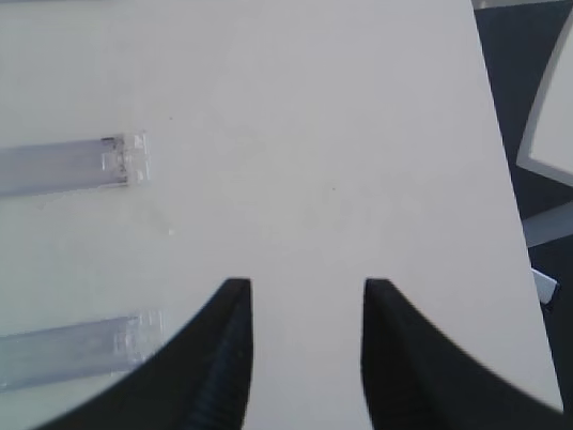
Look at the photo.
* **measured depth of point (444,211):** 0.400 metres.
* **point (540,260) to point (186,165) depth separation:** 0.751 metres.
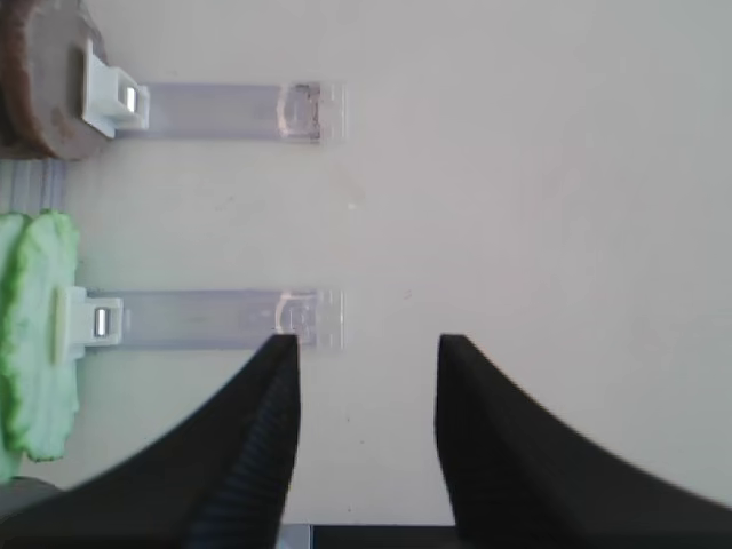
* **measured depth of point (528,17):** 0.355 metres.
